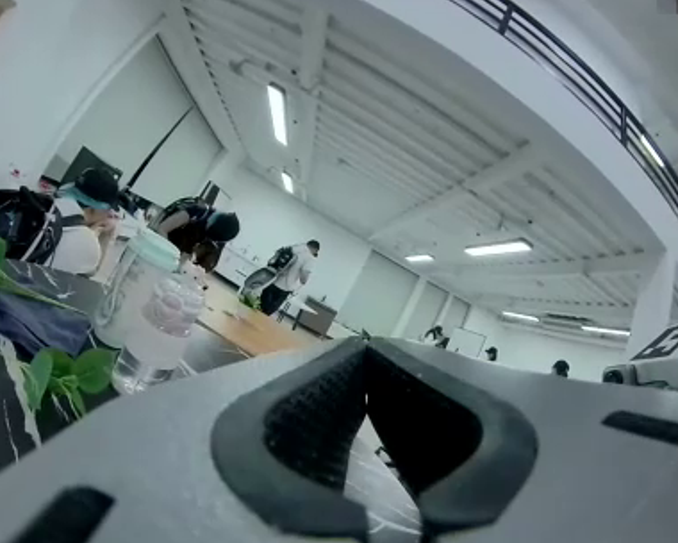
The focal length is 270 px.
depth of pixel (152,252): 37.6 cm
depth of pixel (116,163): 301.3 cm
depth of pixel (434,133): 211.7 cm
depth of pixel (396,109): 208.9 cm
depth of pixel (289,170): 477.8 cm
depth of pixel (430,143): 228.6 cm
